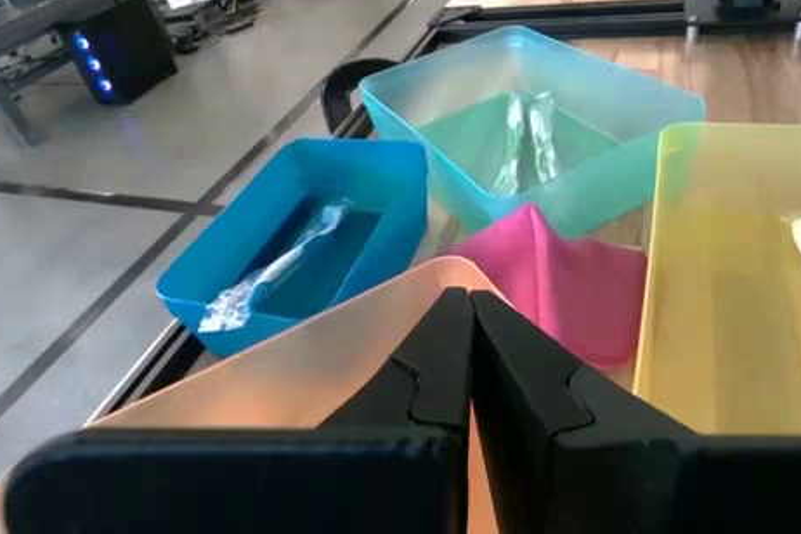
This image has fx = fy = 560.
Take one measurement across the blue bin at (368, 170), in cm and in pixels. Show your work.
True size ~ 22.6 cm
Edge pixels: (162, 299), (426, 167)
Size in the image = sqrt((426 - 162)**2 + (299 - 167)**2) = 295 px
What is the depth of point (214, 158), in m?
2.48
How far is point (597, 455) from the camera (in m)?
0.05
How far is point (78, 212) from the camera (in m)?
2.33
